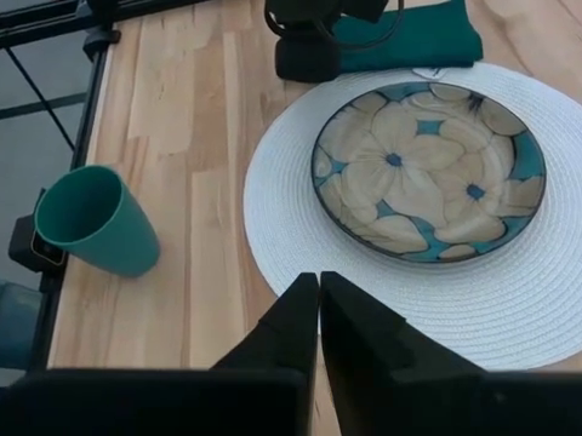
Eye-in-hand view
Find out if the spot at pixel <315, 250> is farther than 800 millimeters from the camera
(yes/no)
No

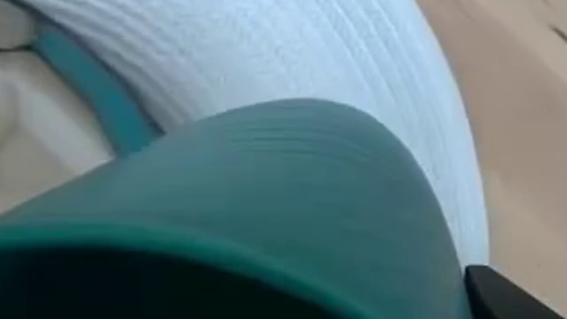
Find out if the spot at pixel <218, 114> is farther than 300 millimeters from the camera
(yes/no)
No

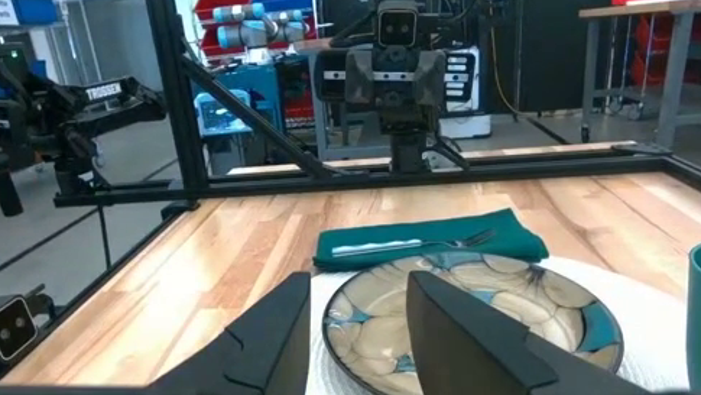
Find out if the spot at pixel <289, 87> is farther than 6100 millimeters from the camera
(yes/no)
No

